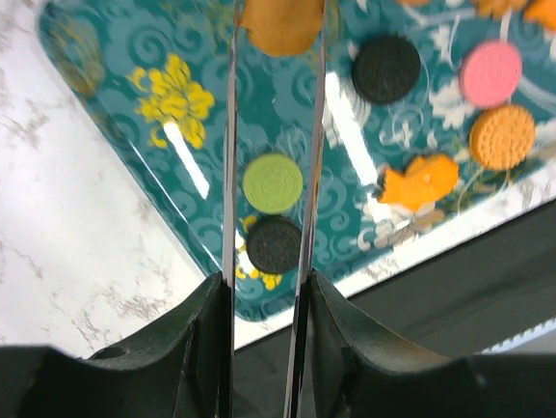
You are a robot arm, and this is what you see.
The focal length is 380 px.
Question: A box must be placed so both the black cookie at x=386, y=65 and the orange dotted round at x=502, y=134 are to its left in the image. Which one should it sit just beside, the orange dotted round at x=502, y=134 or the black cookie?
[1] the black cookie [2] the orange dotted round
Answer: [2] the orange dotted round

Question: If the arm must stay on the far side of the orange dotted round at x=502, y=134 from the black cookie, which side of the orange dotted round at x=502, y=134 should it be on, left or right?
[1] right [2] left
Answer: [1] right

